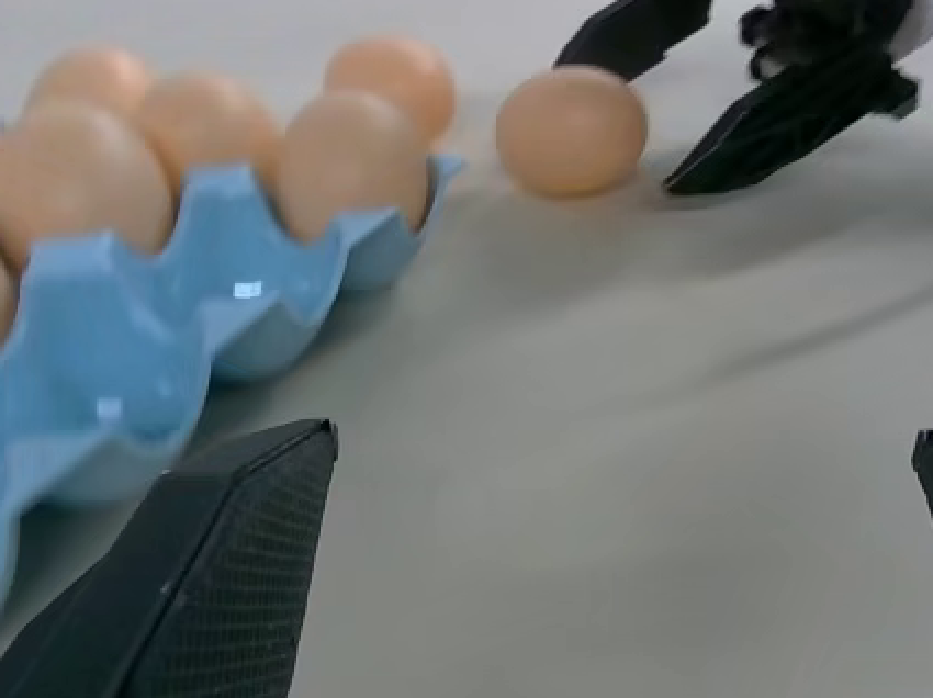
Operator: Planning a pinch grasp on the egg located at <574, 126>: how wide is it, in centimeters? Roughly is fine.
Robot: around 5 centimeters
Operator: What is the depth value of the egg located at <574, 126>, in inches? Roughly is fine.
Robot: around 11 inches
